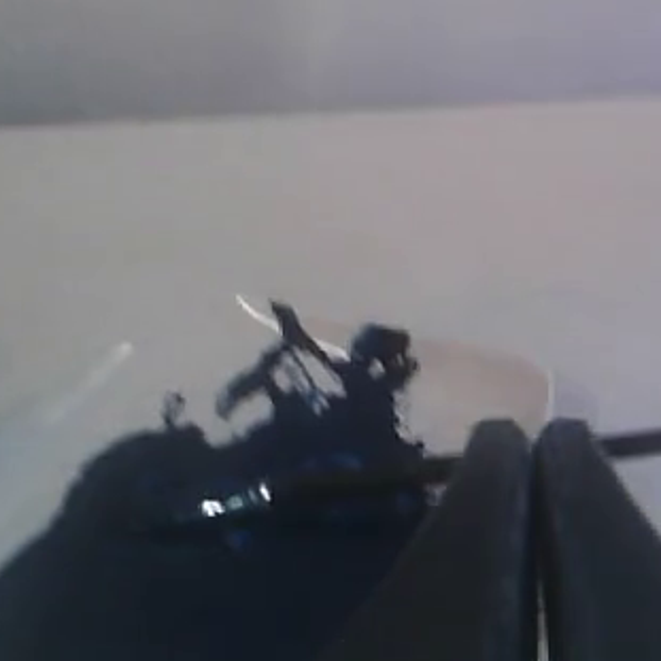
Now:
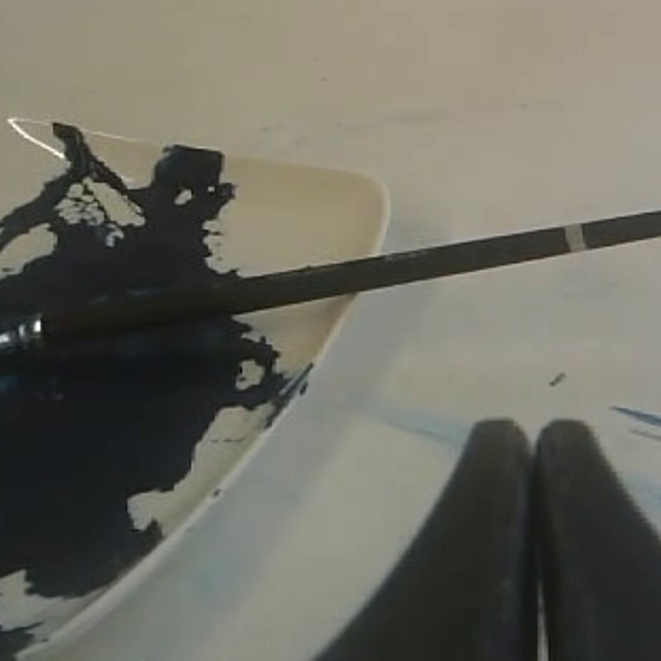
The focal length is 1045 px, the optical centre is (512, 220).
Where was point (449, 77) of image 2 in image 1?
[600, 254]
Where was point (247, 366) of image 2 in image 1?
hidden
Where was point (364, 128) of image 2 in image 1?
[526, 303]
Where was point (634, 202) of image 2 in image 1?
out of view
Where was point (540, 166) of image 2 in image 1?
out of view
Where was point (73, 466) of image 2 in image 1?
[294, 617]
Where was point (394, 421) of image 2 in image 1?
hidden
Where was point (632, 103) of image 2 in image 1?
out of view
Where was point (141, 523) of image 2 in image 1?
out of view
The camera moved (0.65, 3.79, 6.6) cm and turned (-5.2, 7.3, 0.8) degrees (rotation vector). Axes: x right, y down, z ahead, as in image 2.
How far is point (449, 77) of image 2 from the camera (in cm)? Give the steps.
Same point in image 1: (600, 254)
Lens distortion: small
Without the rotation = (600, 254) rotated by (5.2, -7.3, -0.8) degrees = (466, 159)
Shift in y = 159 - 77 = 82 px
Pixels from centre = 159 - 220 = -61 px
Depth = (focal length * move down - pixels from centre * move ahead) / shift = (1045 * 3.79 - (-61) * 6.6) / 82 = (3960.55 - (-402.6)) / 82 = 4363.15 / 82 = 53.2 cm
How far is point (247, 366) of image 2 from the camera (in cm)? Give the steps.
Same point in image 1: hidden, so can't triangulate
Depth by eye: about 36.2 cm
